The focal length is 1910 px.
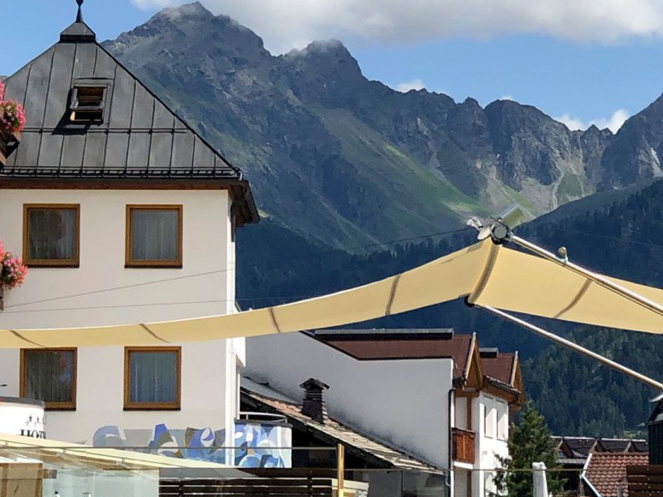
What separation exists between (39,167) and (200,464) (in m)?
19.4

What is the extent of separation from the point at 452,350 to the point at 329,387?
300 inches

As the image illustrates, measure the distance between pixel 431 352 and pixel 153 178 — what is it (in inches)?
771

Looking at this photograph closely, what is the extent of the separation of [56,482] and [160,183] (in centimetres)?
1906

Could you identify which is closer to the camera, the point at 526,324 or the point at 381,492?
the point at 381,492

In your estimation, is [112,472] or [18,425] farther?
[18,425]

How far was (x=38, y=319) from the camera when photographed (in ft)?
119

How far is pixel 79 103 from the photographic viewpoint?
1505 inches

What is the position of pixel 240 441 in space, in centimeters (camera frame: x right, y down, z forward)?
(-91, 196, 1970)

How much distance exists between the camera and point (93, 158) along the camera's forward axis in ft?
122

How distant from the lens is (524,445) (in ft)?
254

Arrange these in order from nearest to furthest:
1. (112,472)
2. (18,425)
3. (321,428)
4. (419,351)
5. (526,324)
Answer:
(112,472)
(526,324)
(18,425)
(321,428)
(419,351)

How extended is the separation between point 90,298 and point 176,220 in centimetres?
225

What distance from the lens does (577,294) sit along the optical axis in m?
19.3

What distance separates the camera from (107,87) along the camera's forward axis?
38.4 metres

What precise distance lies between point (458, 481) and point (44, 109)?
17354 mm

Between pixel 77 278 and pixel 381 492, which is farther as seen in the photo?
pixel 77 278

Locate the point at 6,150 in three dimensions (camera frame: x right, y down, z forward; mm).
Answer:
(-6155, -1884, 36939)

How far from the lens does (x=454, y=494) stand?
24.0 metres

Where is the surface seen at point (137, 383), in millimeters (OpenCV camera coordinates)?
(-3644, 2541, 36719)

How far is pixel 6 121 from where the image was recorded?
3536cm

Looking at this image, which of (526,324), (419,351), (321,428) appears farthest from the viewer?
(419,351)

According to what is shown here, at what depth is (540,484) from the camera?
22.1 meters
